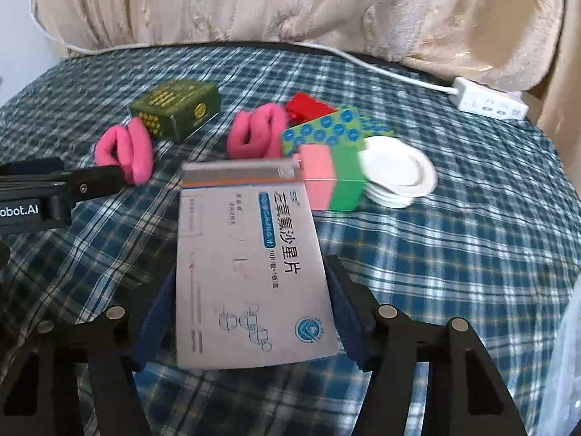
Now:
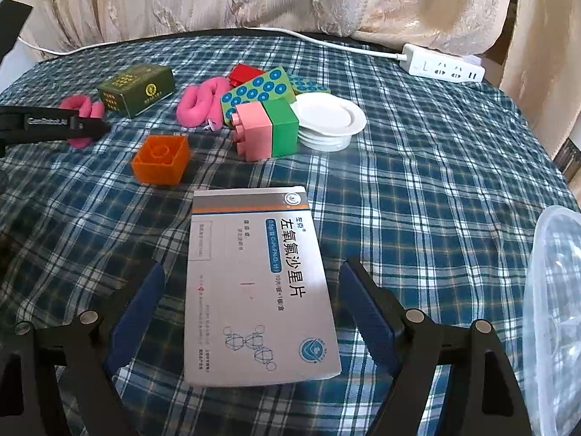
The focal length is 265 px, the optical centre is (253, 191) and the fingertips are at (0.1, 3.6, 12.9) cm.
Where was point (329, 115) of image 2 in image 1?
[398, 168]
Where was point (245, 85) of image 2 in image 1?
[311, 124]
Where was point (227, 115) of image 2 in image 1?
[287, 157]
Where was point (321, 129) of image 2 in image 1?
[392, 186]
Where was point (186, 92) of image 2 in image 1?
[236, 119]
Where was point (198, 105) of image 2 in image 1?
[253, 140]
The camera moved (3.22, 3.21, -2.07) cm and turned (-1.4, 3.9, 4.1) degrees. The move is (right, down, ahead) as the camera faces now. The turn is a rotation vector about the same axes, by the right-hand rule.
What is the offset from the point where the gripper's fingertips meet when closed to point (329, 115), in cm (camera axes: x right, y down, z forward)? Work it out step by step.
Match in image 1: (398, 168)
Lens distortion: too large to triangulate
Estimated depth ≈ 20.1 cm
Right of the camera ≈ 6.1 cm
Down from the camera ≈ -6.1 cm
From the fingertips = (right, down, depth) − fingertips = (6.1, -6.1, 20.1) − (0.1, 3.6, 12.9) = (6.0, -9.7, 7.2) cm
Is that point where the fingertips would close? no
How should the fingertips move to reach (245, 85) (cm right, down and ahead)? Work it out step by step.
Match in image 1: (311, 124)
Lens distortion: small
With the camera's turn undone = (311, 124) rotated by (1.4, -3.9, -4.1) degrees = (288, 115)
Shift in x = 288 − 245 = 43 px
Pixels from centre = 288 − 253 = 35 px
Depth = (focal length × move right − pixels from centre × move ahead) / shift = (265 × 3.22 − 35 × (-2.07)) / 43 = (853.3 − (-72.45)) / 43 = 925.75 / 43 = 21.5 cm
Right of the camera ≈ -0.7 cm
Down from the camera ≈ -9.1 cm
From the fingertips = (right, down, depth) − fingertips = (-0.7, -9.1, 21.5) − (0.1, 3.6, 12.9) = (-0.8, -12.7, 8.6) cm
Is that point where the fingertips would close? no
